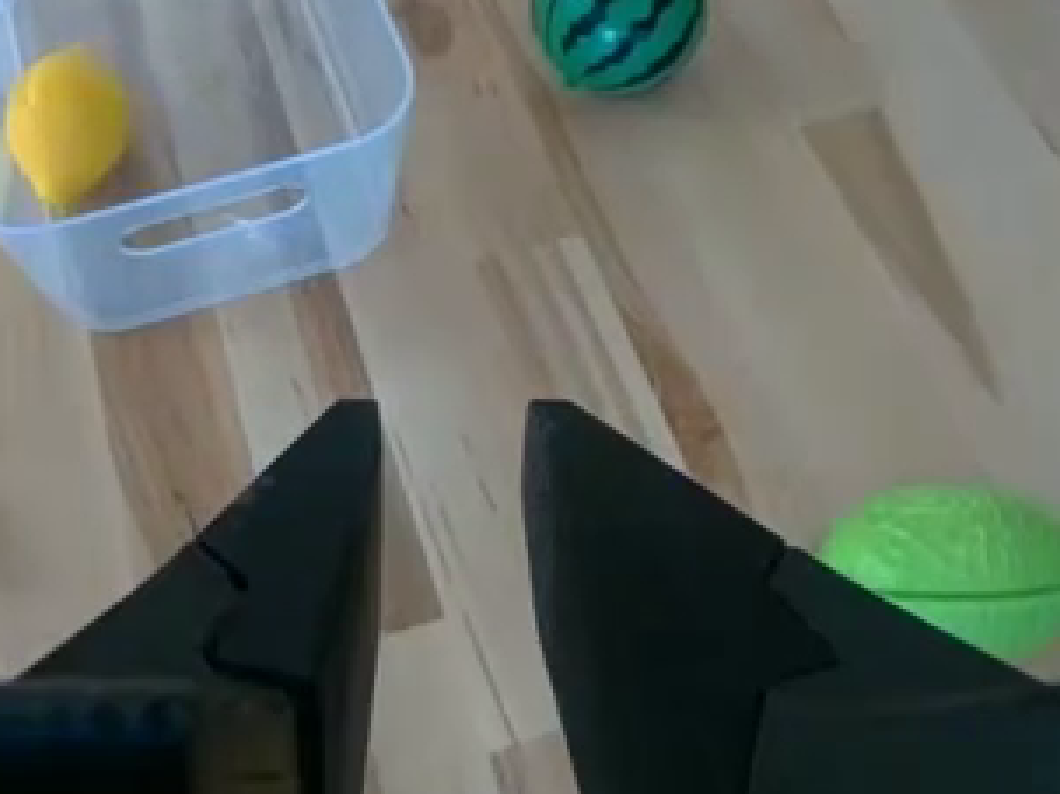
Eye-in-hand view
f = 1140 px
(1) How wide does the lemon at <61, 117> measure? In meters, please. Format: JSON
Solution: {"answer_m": 0.045}
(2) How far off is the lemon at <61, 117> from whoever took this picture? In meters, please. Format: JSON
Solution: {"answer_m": 0.394}
